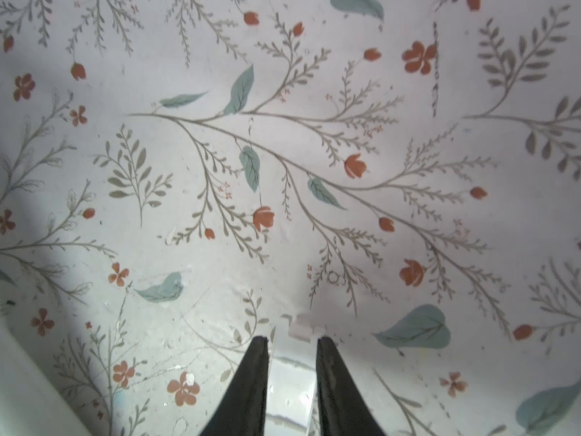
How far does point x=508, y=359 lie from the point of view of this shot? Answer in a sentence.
It's roughly 11.0 cm from the lens.

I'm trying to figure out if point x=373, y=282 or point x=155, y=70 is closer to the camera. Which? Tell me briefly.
Looks like point x=373, y=282.

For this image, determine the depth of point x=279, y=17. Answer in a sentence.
The camera is 13.2 cm from point x=279, y=17.

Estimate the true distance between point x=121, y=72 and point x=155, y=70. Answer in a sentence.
That's roughly 2.2 cm.

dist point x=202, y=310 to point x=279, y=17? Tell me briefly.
approx 15.5 cm

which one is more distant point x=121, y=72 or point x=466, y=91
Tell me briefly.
Point x=121, y=72, by depth.

